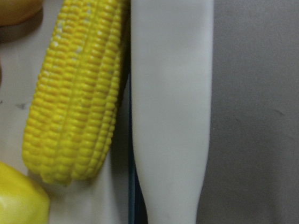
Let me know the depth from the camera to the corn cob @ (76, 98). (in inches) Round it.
6
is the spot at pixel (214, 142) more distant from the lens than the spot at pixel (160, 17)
yes
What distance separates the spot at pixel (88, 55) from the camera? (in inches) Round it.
6
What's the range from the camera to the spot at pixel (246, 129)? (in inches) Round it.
8
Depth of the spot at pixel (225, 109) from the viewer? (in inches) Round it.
8
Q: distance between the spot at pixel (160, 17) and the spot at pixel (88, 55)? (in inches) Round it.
2
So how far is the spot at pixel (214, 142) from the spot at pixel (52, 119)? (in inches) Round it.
5
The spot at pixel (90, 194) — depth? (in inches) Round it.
7
